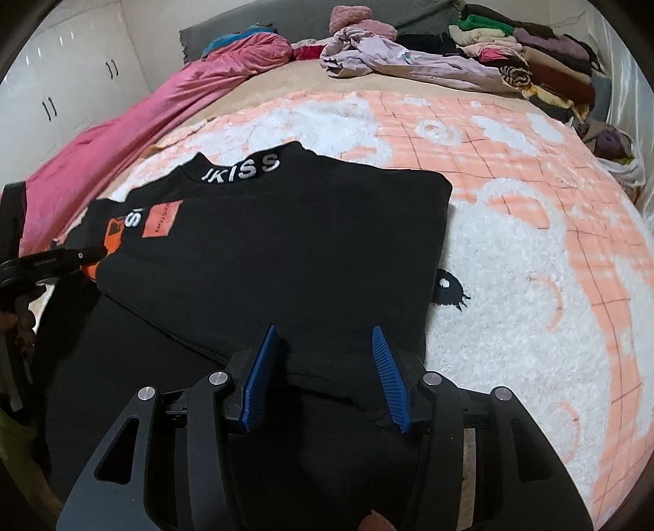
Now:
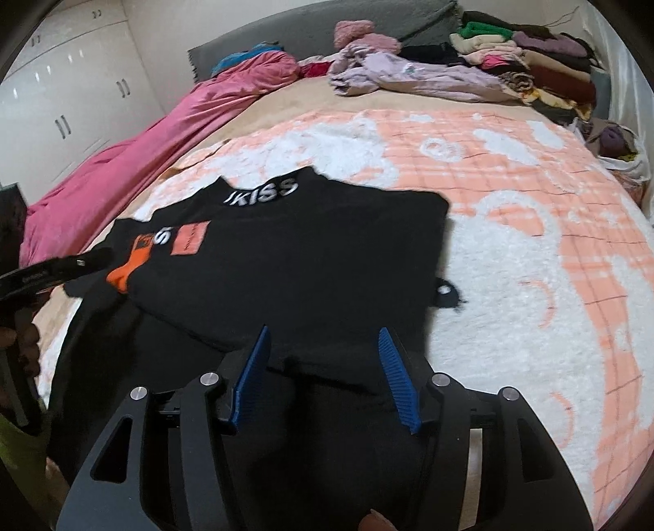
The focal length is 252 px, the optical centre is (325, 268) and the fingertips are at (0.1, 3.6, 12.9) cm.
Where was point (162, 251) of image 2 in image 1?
[134, 234]
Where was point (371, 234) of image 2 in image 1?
[364, 216]
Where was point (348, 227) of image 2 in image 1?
[338, 207]
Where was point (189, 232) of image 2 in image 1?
[160, 212]
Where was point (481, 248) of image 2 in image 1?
[484, 238]
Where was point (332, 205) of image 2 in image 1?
[320, 183]
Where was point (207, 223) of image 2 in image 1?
[180, 202]
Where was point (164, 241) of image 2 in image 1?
[135, 223]
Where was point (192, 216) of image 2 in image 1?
[167, 195]
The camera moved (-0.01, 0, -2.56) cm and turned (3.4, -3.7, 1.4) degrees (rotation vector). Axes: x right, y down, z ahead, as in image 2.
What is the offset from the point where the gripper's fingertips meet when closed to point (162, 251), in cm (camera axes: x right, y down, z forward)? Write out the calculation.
Same point in image 1: (134, 234)
Lens distortion: too large to triangulate
Estimated depth ≈ 24.4 cm
Right of the camera ≈ -18.6 cm
Down from the camera ≈ -1.9 cm
From the fingertips = (right, down, depth) - fingertips = (-18.6, -1.9, 24.4) - (0.1, 3.6, 12.9) = (-18.7, -5.5, 11.5) cm
Would closing now pinch that exact spot? no
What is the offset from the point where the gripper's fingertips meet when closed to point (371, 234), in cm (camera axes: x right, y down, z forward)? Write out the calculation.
Same point in image 1: (364, 216)
Lens distortion: small
With the camera's turn undone = (364, 216) rotated by (-3.4, 3.7, -1.4) degrees = (379, 230)
Parallax in x = 379 - 371 = 8 px, too small to triangulate
Estimated depth ≈ 18.7 cm
Right of the camera = (x - centre x) × depth / focal length = (371 - 325) × 18.7 / 252 = 3.4 cm
Down from the camera = (y - centre y) × depth / focal length = (234 - 268) × 18.7 / 252 = -2.5 cm
From the fingertips = (right, down, depth) - fingertips = (3.4, -2.5, 18.7) - (0.1, 3.6, 12.9) = (3.3, -6.1, 5.8) cm
Would closing now pinch that exact spot? no
